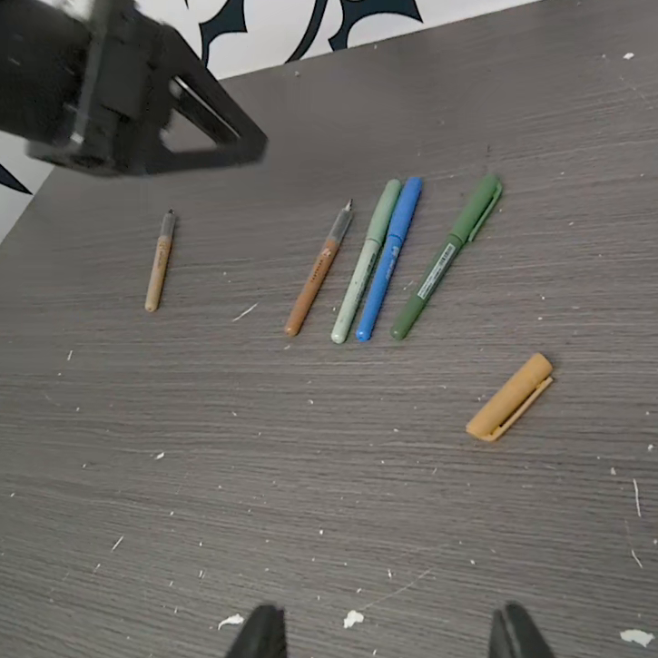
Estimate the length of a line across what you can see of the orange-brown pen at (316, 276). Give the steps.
True size ≈ 11.9 cm
Opposite edges: (288, 335), (353, 201)
Size in the image = √((353 - 288)² + (335 - 201)²) = 149 px
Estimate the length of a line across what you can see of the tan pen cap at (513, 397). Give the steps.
True size ≈ 5.7 cm
Opposite edges: (475, 436), (549, 362)
Size in the image = √((549 - 475)² + (436 - 362)²) = 105 px
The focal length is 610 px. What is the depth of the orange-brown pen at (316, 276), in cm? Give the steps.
Distance = focal length · true size / size in the image = 610 · 11.9 / 149 = 48.7 cm
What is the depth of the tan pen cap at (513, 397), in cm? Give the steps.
Distance = focal length · true size / size in the image = 610 · 5.7 / 105 = 33.1 cm
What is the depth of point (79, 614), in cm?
38.6
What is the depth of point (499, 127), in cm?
49.5
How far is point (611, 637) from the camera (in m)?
0.265
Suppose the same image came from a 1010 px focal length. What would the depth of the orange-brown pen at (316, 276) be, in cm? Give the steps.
Distance = focal length · true size / size in the image = 1010 · 11.9 / 149 = 80.7 cm
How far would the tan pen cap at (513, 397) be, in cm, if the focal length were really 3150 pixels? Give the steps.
Distance = focal length · true size / size in the image = 3150 · 5.7 / 105 = 171.0 cm
